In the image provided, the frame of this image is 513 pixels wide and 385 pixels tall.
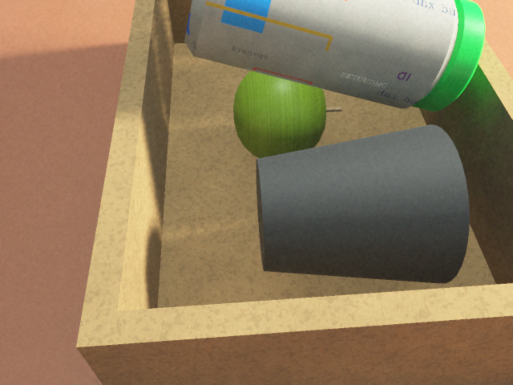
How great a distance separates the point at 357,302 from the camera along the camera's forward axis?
0.566ft

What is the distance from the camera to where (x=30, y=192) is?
306 millimetres

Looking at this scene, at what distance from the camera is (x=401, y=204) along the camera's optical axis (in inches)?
8.17

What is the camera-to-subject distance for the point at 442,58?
23.8 cm

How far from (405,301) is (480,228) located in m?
0.123

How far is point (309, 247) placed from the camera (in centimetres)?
21.5

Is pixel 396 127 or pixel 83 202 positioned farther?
pixel 396 127

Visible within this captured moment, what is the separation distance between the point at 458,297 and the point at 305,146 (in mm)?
137

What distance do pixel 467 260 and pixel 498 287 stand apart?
0.096 meters

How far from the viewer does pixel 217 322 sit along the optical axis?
16.8cm

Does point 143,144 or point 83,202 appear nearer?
point 143,144

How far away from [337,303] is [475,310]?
0.047 meters

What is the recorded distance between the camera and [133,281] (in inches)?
7.86

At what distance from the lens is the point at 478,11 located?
9.71 inches

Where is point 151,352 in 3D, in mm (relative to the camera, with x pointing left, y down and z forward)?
(36, 55, 171)

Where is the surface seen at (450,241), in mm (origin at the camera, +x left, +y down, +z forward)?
(-82, 20, 208)

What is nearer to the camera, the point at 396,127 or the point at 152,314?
the point at 152,314
